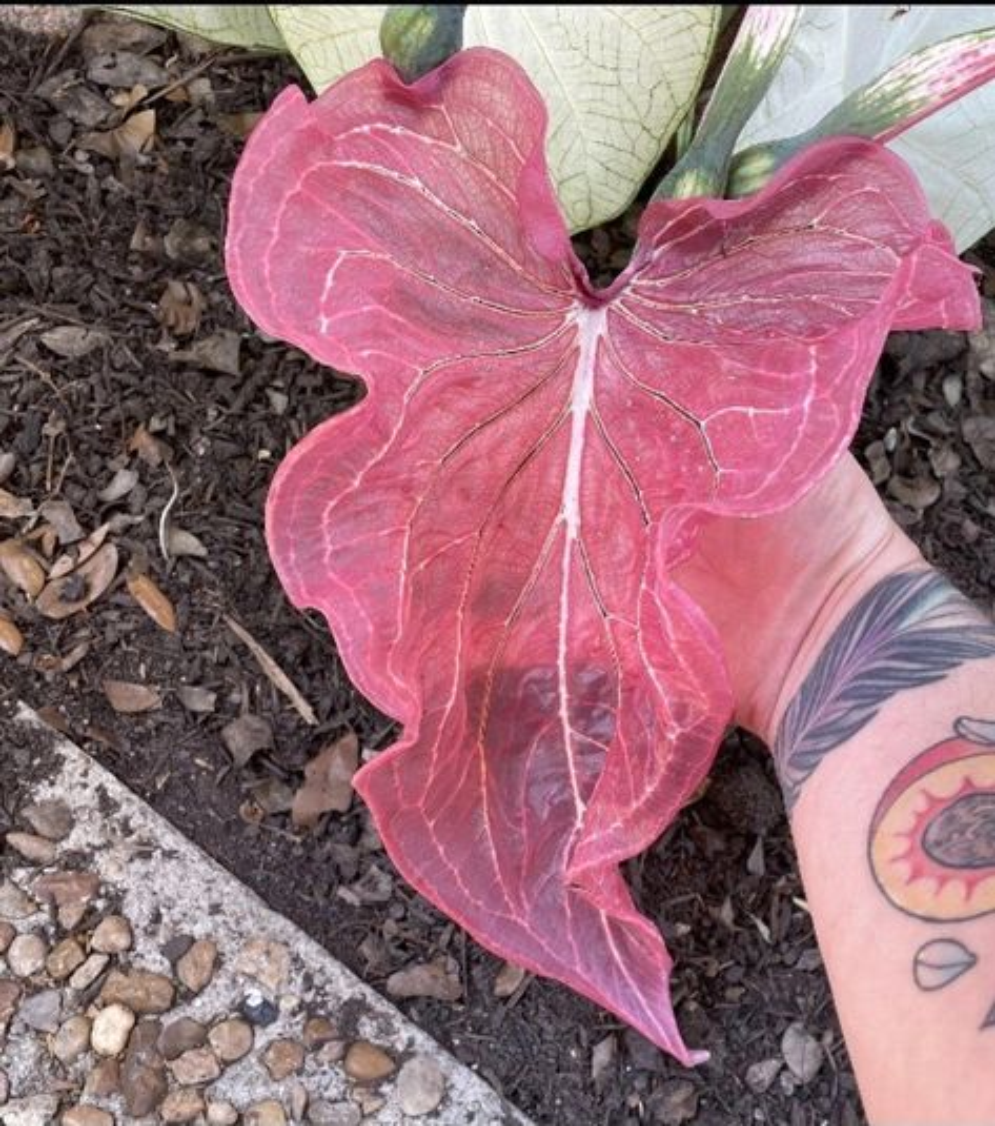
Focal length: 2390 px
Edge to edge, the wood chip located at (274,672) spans 0.5 cm.
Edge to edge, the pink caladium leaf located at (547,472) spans 17.6 cm.
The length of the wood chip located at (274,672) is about 4.5 cm.
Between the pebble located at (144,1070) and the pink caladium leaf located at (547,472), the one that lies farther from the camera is the pebble.
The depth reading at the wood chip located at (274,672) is 76.5 cm.
